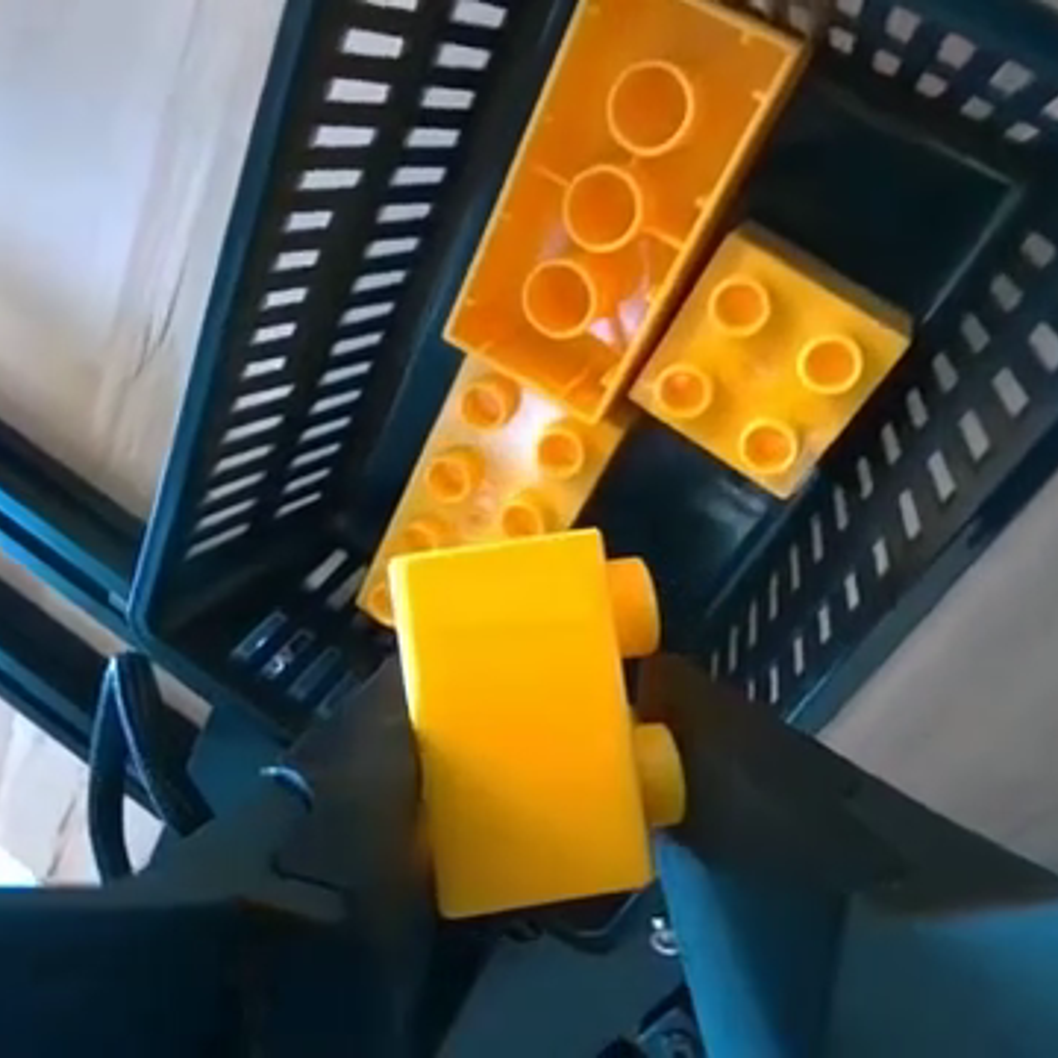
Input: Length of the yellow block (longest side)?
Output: Around 3.2 centimetres long.
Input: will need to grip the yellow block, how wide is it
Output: Close to 1.9 centimetres.
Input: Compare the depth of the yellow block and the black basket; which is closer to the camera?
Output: The yellow block, by the look of it.
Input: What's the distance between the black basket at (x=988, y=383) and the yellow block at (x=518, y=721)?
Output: Just about 8.6 centimetres.
